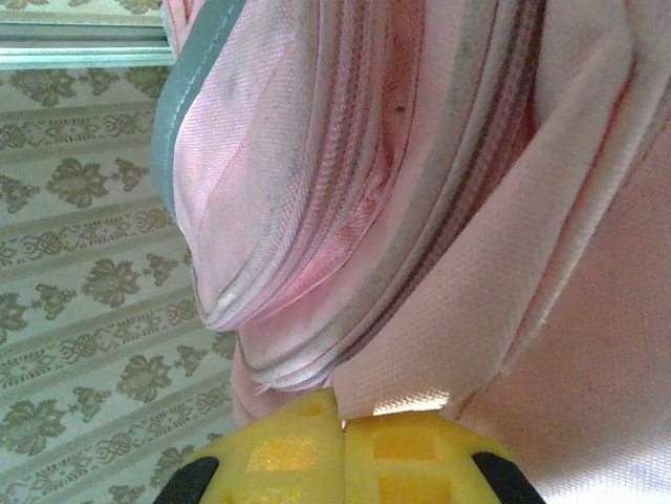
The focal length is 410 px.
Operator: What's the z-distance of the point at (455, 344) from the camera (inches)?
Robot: 2.9 in
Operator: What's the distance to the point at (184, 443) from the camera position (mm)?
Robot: 590 mm
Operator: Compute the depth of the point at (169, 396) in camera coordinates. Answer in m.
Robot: 0.585 m
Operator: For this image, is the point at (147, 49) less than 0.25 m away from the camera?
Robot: no
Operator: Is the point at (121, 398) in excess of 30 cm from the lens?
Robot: yes
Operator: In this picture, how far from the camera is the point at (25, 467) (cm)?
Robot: 49.1 cm
